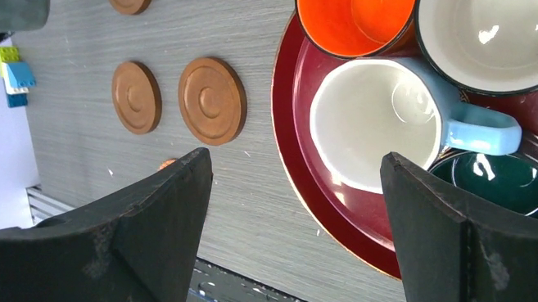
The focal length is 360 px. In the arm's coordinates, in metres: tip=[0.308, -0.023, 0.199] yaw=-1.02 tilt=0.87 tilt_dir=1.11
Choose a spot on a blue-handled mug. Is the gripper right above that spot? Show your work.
Blue-handled mug: at (387, 106)
Where the gripper would land: (407, 106)
Offset right in the picture ≈ -0.011 m
Offset up in the picture ≈ 0.001 m
Picture right, in the arm's axes = (cos(yaw), sin(yaw)) = (cos(-1.02), sin(-1.02)) = (0.523, -0.852)
Picture up, in the arm's axes = (-sin(yaw), cos(yaw)) = (0.852, 0.523)
Move = offset right × picture right + offset up × picture up = -0.011 × (0.523, -0.852) + 0.001 × (0.852, 0.523) = (-0.005, 0.010) m
Goal = tip + move = (0.308, -0.023) + (-0.005, 0.010) = (0.303, -0.013) m
Distance to move = √((-0.005)² + 0.010²) = 0.011 m
Lined up (within 0.02 m)? 0.011 < 0.02, so yes
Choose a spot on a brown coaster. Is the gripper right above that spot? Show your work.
Brown coaster: at (211, 94)
Where the gripper would land: (407, 106)
Offset right in the picture ≈ -0.243 m
Offset up in the picture ≈ -0.007 m, after correcting for the viewing angle (in raw pixels, the point is above the landing spot)
Picture right, in the arm's axes = (cos(yaw), sin(yaw)) = (cos(-1.02), sin(-1.02)) = (0.523, -0.852)
Picture up, in the arm's axes = (-sin(yaw), cos(yaw)) = (0.852, 0.523)
Move = offset right × picture right + offset up × picture up = -0.243 × (0.523, -0.852) + (-0.007) × (0.852, 0.523) = (-0.133, 0.203) m
Goal = tip + move = (0.308, -0.023) + (-0.133, 0.203) = (0.175, 0.180) m
Distance to move = √((-0.133)² + 0.203²) = 0.243 m
Lined up (within 0.02 m)? 0.243 ≥ 0.02, so no
